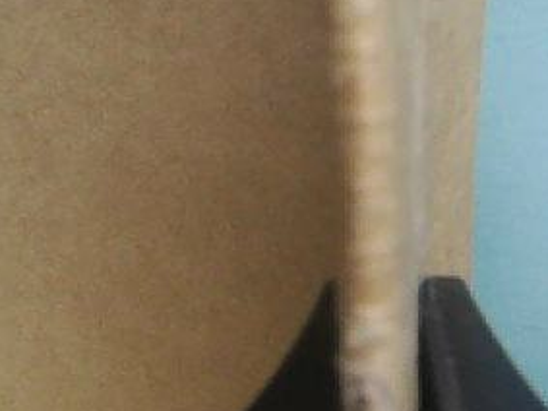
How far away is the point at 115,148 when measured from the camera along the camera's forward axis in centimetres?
17.0

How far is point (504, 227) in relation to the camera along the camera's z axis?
0.293 metres

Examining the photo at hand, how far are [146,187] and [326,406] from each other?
88mm

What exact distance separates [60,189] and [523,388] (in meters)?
0.107

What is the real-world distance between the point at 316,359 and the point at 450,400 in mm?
15

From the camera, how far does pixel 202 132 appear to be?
0.164 m

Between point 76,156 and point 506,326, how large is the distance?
16.9 cm

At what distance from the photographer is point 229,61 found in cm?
15.8

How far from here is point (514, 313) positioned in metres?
0.296

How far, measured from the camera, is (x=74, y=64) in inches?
6.59

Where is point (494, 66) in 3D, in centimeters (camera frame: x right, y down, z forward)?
(6.8, -4.2, 28.8)

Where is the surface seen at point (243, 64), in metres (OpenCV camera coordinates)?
(-0.005, -0.023, 0.158)

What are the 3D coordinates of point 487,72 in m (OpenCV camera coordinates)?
(0.066, -0.041, 0.289)

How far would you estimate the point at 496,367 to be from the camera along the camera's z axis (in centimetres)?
9.8

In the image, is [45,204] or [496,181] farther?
[496,181]

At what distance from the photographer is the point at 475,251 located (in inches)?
11.58

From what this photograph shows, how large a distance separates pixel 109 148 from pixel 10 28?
1.04 inches

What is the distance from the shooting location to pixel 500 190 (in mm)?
292
